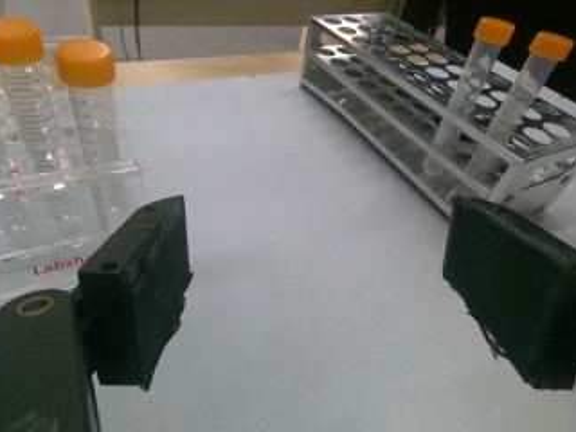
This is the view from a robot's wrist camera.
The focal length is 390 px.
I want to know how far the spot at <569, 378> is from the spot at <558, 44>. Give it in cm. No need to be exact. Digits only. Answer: 24
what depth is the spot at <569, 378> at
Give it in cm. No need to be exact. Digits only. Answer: 7
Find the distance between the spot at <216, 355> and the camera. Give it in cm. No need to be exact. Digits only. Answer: 19
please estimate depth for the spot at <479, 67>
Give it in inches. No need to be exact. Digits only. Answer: 10
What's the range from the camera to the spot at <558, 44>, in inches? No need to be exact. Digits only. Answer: 9
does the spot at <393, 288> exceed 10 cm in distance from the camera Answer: yes
